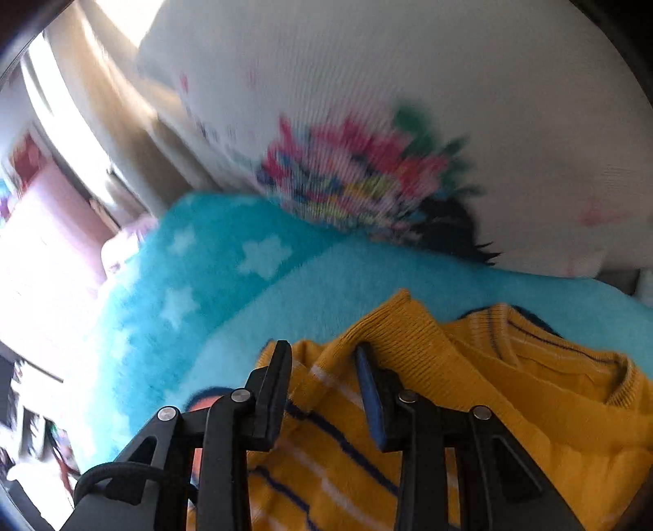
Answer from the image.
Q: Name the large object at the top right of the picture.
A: a white pillow with a floral design
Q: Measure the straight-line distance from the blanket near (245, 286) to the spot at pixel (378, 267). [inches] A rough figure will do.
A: 5
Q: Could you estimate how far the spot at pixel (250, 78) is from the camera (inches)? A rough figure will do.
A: 4
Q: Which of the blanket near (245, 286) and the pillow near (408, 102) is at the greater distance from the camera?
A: blanket
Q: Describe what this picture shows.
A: A black two-fingered gripper reaches toward a mustard-yellow striped sweater lying on a turquoise star-patterned blanket, with a white floral pillow behind it.
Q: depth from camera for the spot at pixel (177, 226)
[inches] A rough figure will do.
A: 13
